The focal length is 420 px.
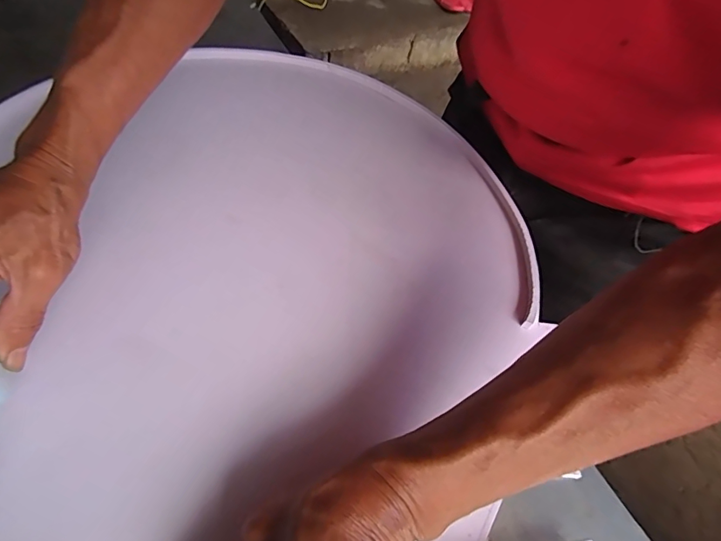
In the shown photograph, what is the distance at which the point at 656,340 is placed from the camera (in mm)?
214

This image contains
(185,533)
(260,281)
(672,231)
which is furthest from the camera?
(672,231)

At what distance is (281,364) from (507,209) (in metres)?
0.27

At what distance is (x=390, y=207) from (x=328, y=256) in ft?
0.29

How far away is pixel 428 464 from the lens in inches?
8.58

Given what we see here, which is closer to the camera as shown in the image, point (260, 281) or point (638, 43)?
point (638, 43)

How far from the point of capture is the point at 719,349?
0.21 metres

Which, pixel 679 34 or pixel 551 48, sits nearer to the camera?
pixel 679 34

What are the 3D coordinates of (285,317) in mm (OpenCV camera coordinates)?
(-62, 38, 339)

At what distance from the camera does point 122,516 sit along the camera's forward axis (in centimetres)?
24.7

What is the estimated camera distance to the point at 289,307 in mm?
344

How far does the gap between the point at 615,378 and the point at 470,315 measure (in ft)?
0.50

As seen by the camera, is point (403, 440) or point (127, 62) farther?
point (127, 62)

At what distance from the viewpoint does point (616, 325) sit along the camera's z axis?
0.744ft

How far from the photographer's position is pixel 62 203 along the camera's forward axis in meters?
0.23

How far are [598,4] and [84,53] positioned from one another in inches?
11.28

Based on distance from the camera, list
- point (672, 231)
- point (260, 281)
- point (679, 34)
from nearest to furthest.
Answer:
point (679, 34), point (260, 281), point (672, 231)

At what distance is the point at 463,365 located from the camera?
1.061 ft

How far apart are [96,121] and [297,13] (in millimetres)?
1831

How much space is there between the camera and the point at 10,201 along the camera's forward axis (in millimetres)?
212

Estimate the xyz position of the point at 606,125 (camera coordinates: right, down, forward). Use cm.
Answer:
(17.0, -10.2, 31.8)

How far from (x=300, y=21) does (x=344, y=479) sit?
195.5cm

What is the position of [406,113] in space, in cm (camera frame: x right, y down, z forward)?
(4.9, -17.6, 48.6)
